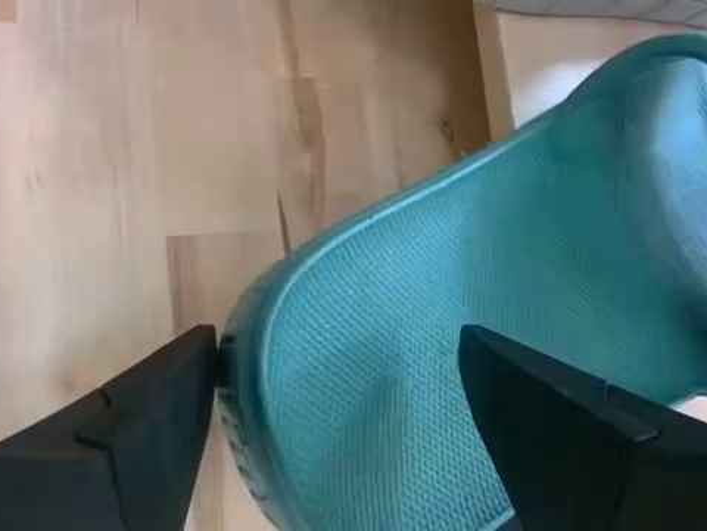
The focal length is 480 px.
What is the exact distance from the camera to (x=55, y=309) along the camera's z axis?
0.492ft

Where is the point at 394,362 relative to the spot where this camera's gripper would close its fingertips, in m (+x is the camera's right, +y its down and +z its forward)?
(0.010, 0.006, 0.008)

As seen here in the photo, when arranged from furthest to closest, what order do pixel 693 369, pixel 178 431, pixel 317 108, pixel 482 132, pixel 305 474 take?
pixel 482 132 > pixel 317 108 > pixel 693 369 > pixel 305 474 > pixel 178 431

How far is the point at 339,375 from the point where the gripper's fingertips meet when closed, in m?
0.008

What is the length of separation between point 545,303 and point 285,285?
0.08 meters

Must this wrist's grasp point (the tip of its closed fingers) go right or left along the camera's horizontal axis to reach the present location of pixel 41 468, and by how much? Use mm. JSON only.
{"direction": "left", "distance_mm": 27}

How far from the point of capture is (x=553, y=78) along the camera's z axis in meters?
0.20

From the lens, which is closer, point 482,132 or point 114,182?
point 114,182

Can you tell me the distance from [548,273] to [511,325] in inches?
0.79

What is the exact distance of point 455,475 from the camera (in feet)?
0.39

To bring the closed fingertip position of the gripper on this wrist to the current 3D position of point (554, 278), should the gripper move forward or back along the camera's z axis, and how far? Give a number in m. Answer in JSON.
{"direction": "forward", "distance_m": 0.034}

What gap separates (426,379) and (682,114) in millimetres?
112

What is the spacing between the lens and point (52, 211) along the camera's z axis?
15.4cm

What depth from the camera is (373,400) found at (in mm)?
114

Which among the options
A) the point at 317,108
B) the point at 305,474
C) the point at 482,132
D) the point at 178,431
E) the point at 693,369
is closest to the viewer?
the point at 178,431

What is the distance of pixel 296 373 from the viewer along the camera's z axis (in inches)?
4.16

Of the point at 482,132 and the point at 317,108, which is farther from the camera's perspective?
the point at 482,132

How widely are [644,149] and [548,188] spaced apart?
0.03 meters

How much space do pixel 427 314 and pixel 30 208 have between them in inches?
5.29

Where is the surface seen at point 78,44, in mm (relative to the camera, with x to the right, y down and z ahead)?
(-101, -81, 166)

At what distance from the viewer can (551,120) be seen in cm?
14.5

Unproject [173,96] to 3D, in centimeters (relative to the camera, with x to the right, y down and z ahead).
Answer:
(-6.9, -6.5, 17.7)

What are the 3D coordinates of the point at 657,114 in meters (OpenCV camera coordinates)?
(0.090, -0.045, 0.151)

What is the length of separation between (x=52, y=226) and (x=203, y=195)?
53mm

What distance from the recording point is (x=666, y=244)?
15.4 centimetres

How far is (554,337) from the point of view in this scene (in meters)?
0.14
